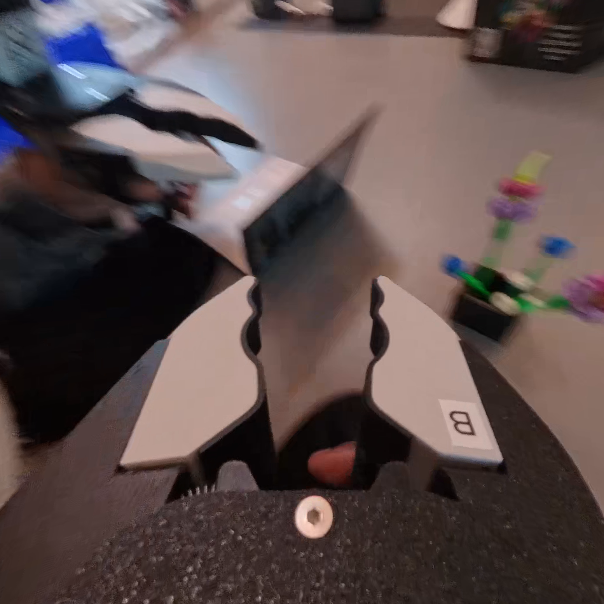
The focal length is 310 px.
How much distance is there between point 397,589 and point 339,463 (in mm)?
120

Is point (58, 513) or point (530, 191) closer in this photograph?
point (58, 513)

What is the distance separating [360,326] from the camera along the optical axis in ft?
0.690

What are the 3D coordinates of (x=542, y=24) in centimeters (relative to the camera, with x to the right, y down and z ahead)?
(21.0, -24.2, 26.0)

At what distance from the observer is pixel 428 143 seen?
10.99 inches

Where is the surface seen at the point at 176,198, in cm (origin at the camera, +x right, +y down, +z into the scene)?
(-8.5, -7.1, 21.9)

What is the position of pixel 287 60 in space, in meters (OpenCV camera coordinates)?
(-0.019, -0.339, 0.441)

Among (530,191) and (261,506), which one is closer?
(261,506)

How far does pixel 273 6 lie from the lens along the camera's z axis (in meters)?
0.518

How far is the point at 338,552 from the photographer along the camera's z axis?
4.6 cm

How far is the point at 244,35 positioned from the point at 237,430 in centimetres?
66.9

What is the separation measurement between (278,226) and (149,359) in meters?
0.151

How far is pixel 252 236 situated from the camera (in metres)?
0.198

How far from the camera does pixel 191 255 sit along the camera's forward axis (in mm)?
267

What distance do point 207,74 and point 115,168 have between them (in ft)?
1.322

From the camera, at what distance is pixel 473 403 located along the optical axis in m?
0.072

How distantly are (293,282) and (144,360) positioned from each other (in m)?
0.165

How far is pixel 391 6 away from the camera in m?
0.435

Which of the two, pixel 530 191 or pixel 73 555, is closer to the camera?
pixel 73 555

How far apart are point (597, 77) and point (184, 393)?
40.3 cm

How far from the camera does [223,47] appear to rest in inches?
20.83
